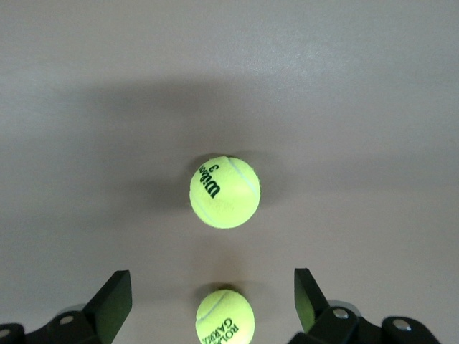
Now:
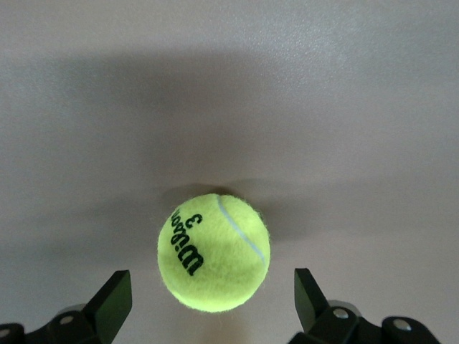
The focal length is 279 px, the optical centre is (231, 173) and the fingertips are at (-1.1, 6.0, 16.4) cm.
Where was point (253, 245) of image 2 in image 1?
[249, 183]
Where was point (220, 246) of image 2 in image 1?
[229, 181]
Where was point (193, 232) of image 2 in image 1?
[214, 173]
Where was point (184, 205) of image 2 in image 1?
[207, 162]
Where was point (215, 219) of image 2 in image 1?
[226, 167]
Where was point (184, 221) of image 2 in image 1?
[208, 169]
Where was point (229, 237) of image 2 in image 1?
[235, 176]
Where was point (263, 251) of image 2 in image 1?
[255, 187]
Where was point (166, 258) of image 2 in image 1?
[197, 191]
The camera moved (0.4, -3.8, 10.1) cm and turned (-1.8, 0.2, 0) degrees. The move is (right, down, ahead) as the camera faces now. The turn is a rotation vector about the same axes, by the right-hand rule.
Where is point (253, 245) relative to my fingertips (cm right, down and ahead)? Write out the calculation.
Same point in image 1: (249, 183)
Lens distortion: small
With the camera's turn undone = (249, 183) rotated by (1.8, -0.2, 0) degrees = (248, 174)
Shift in y = 174 - 245 = -71 px
Pixels from centre = 174 - 173 = 1 px
Depth = (focal length · move down - pixels from centre · move ahead) / shift = (279 · (-3.8) - 1 · 10.1) / (-71) = (-1060.2 - 10.1) / (-71) = -1070.3 / (-71) = 15.1 cm
Right of the camera = (x - centre x) · depth / focal length = (253 - 231) · 15.1 / 279 = 1.2 cm
Down from the camera = (y - centre y) · depth / focal length = (245 - 173) · 15.1 / 279 = 3.9 cm
From the fingertips = (right, down, depth) - fingertips = (1.2, 3.9, 15.1) - (-1.1, 6.0, 16.4) = (2.3, -2.1, -1.3) cm
Would the fingertips close on that exact spot? no
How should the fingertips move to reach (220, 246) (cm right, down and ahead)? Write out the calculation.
Same point in image 1: (229, 181)
Lens distortion: small
With the camera's turn undone = (229, 181) rotated by (1.8, -0.2, 0) degrees = (228, 172)
Shift in y = 172 - 246 = -74 px
Pixels from centre = 172 - 173 = -1 px
Depth = (focal length · move down - pixels from centre · move ahead) / shift = (279 · (-3.8) - (-1) · 10.1) / (-74) = (-1060.2 - (-10.1)) / (-74) = -1050.1 / (-74) = 14.2 cm
Right of the camera = (x - centre x) · depth / focal length = (220 - 231) · 14.2 / 279 = -0.6 cm
Down from the camera = (y - centre y) · depth / focal length = (246 - 173) · 14.2 / 279 = 3.7 cm
From the fingertips = (right, down, depth) - fingertips = (-0.6, 3.7, 14.2) - (-1.1, 6.0, 16.4) = (0.5, -2.3, -2.2) cm
Would the fingertips close on that exact spot? no
